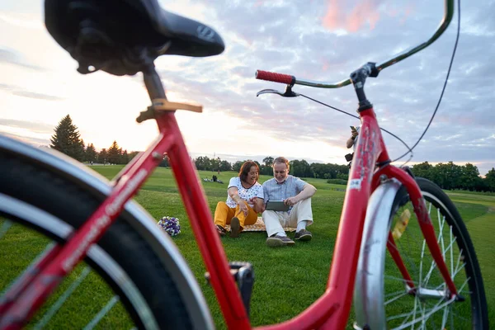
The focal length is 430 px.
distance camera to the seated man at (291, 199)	479.8 cm
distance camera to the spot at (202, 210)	153.4 cm
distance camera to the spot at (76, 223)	138.3 cm
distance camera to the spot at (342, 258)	178.6 cm
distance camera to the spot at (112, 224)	141.7 cm
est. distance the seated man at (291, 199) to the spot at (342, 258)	301.3 cm
